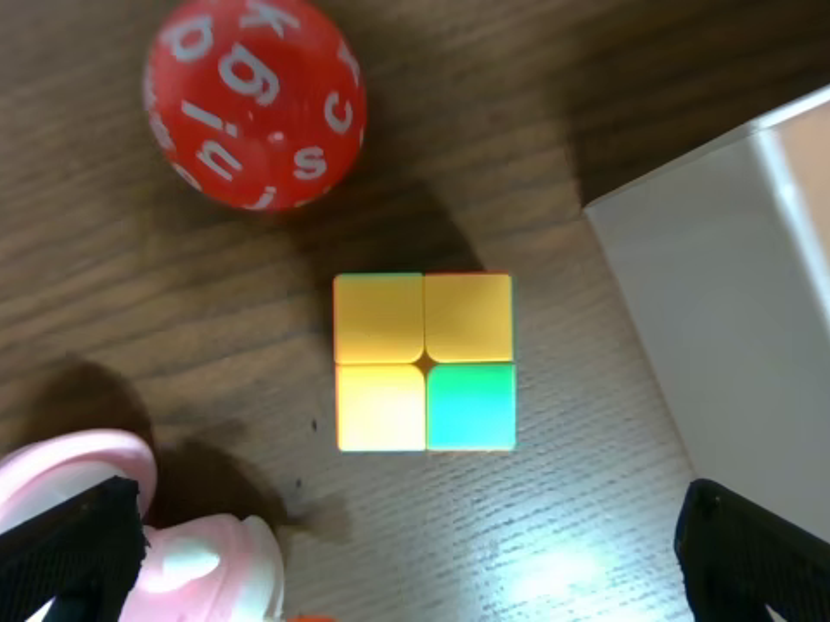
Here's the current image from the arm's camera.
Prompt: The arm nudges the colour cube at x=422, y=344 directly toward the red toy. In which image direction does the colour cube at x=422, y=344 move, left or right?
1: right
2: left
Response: 2

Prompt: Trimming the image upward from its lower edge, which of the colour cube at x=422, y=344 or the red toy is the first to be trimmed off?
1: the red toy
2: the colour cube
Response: 2

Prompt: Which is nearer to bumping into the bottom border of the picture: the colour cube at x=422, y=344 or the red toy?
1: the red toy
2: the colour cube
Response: 2

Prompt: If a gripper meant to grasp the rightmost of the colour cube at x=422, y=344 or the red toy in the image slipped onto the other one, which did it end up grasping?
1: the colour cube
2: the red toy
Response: 2

